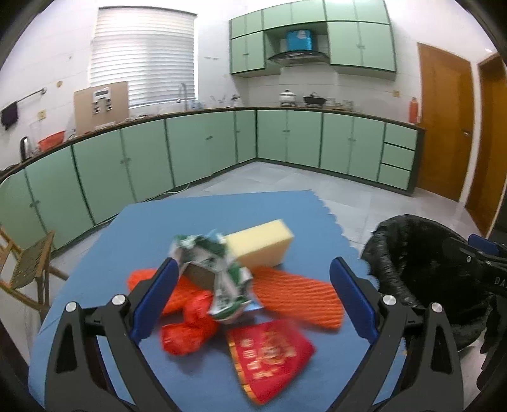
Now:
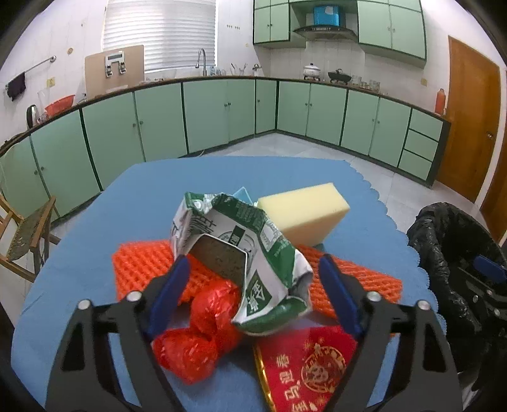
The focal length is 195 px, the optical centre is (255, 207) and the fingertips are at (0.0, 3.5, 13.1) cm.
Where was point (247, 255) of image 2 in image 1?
[216, 274]
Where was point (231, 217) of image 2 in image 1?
[206, 250]
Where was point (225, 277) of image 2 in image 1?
[206, 289]
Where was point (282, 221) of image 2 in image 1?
[242, 250]
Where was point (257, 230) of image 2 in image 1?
[222, 257]
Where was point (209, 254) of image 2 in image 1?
[195, 275]
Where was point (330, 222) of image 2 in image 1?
[279, 248]
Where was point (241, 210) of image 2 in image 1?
[213, 245]
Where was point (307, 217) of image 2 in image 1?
[258, 246]
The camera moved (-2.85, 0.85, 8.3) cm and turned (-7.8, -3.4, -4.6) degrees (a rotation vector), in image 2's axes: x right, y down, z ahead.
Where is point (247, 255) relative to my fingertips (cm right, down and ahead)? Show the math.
In image 1: (216, 274)
Lens distortion: too large to triangulate
Estimated depth ≈ 13.7 cm
Right of the camera = (x - centre x) · depth / focal length = (247 - 255) · 13.7 / 195 = -0.6 cm
Down from the camera = (y - centre y) · depth / focal length = (255 - 207) · 13.7 / 195 = 3.4 cm
Offset = (right, down, depth) - fingertips = (-0.6, 3.4, 13.7) - (0.0, 3.5, 13.1) = (-0.6, -0.1, 0.6) cm
Between the fingers? maybe
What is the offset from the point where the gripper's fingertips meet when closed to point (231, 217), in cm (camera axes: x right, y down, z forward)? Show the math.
In image 1: (206, 250)
Lens distortion: too large to triangulate
Estimated depth ≈ 14.5 cm
Right of the camera = (x - centre x) · depth / focal length = (231 - 255) · 14.5 / 195 = -1.8 cm
Down from the camera = (y - centre y) · depth / focal length = (217 - 207) · 14.5 / 195 = 0.7 cm
Offset = (right, down, depth) - fingertips = (-1.8, 0.7, 14.5) - (0.0, 3.5, 13.1) = (-1.8, -2.8, 1.4) cm
Between the fingers? no
